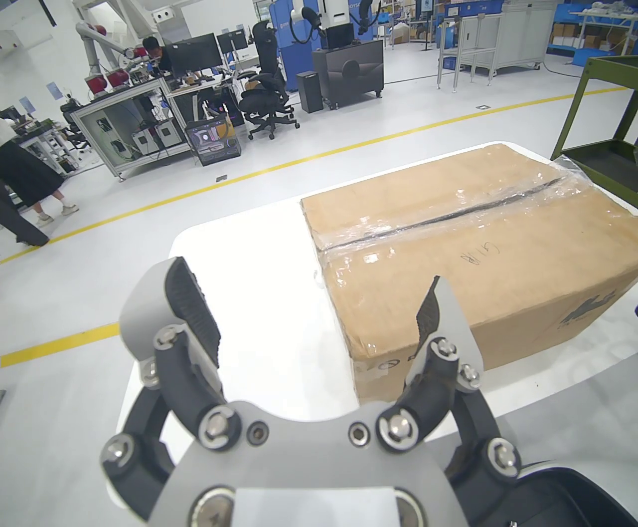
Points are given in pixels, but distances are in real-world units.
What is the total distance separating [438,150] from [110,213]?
319.6cm

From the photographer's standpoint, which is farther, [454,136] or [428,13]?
[428,13]

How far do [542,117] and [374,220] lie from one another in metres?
3.207

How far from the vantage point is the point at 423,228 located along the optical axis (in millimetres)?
249

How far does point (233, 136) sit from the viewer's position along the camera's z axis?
8.745 feet

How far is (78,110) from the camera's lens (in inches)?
94.93

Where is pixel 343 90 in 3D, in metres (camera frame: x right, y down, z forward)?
(0.449, -2.442, 3.221)

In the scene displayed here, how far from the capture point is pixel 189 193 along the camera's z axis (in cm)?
228.0

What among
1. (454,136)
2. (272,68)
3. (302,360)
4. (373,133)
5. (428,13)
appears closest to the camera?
(302,360)

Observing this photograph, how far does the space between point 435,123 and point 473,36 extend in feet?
6.319

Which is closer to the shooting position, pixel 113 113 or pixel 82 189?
pixel 113 113

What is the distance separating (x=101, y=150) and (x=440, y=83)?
464.6cm

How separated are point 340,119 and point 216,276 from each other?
3178 millimetres

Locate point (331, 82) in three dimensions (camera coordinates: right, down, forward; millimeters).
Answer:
(276, -2494, 3130)

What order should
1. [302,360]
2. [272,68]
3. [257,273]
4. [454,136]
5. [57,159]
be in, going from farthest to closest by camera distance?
[57,159] > [272,68] > [454,136] > [257,273] > [302,360]

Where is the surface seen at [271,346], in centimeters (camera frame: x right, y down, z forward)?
(-6.0, 12.3, 36.9)

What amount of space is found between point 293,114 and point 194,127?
1659 mm

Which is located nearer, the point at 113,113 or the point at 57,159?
the point at 113,113

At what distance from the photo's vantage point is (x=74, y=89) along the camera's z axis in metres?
4.170

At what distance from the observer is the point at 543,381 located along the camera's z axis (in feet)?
0.870

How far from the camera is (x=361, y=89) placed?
3.258 metres

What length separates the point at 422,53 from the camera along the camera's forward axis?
505.5 centimetres

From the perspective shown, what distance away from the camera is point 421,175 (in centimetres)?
31.4
